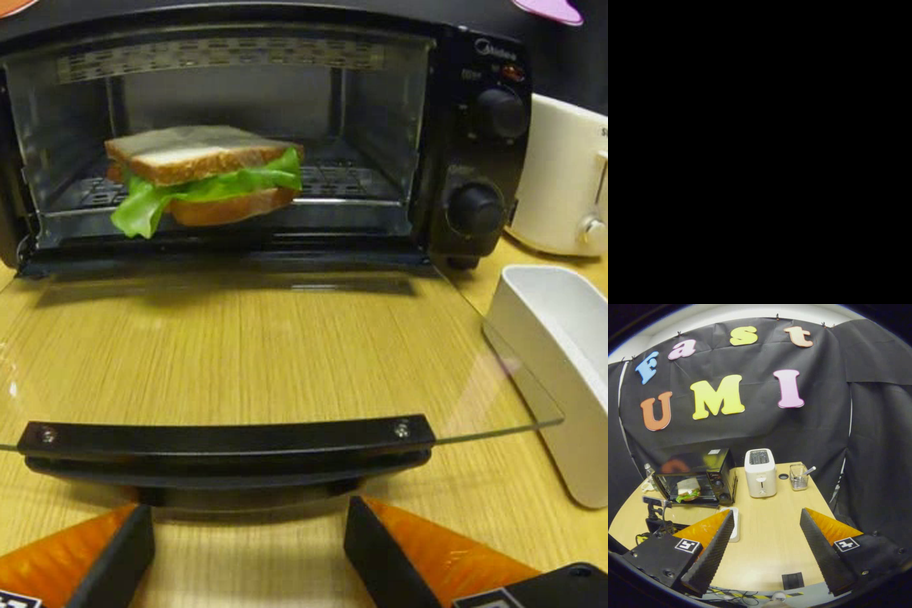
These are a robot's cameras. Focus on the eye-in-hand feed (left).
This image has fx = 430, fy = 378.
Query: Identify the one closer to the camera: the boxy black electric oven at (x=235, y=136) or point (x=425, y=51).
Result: point (x=425, y=51)
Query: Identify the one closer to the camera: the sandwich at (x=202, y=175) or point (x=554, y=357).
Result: point (x=554, y=357)
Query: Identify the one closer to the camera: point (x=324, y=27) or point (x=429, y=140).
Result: point (x=324, y=27)
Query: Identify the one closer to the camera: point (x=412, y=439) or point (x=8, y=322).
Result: point (x=412, y=439)
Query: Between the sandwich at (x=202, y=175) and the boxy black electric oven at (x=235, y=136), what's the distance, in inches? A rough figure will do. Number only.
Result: 2
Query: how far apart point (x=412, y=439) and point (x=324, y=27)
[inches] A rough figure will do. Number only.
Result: 9
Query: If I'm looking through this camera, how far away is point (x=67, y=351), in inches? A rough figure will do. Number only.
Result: 8
